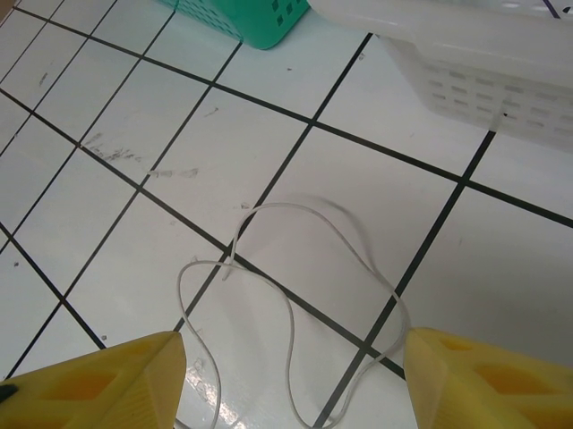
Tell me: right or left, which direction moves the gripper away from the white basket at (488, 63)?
left
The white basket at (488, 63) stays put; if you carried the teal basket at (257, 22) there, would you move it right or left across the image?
right
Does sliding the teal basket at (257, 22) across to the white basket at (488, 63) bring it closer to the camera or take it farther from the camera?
closer
